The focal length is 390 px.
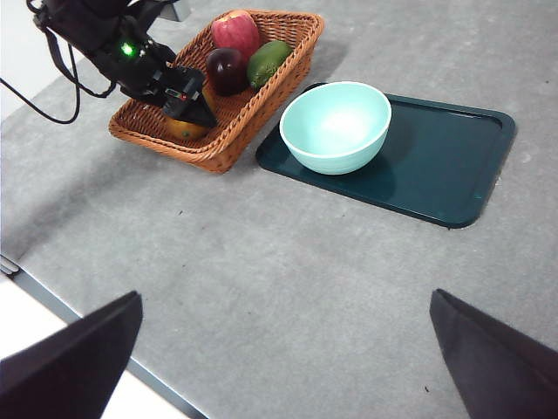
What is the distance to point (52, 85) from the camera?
74.8cm

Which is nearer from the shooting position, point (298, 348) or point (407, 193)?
point (298, 348)

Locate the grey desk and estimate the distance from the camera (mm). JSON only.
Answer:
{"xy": [261, 288], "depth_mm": 385}

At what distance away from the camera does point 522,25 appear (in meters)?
0.53

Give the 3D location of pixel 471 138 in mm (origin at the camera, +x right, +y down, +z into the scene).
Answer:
(202, -77, 431)

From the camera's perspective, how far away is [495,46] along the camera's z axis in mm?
518

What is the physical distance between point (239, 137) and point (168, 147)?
0.08m

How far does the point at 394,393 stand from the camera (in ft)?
1.00

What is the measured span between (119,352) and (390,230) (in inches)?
12.58

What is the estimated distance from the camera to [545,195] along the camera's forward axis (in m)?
0.37

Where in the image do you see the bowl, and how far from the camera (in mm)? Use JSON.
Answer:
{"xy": [336, 126], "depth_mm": 471}

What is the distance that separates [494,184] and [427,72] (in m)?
0.20

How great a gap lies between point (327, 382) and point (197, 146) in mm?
340

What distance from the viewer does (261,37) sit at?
610 millimetres

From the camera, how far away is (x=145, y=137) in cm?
47.4

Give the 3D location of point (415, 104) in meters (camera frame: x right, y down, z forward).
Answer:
(0.158, -0.128, 0.483)

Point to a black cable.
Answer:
(78,98)

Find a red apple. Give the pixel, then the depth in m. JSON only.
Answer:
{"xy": [236, 34], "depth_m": 0.563}

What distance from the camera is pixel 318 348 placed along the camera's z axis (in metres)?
0.34

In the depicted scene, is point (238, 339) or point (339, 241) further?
point (339, 241)

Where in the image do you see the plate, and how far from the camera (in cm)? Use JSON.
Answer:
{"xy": [435, 167], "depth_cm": 41.9}

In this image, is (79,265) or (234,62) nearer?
(79,265)
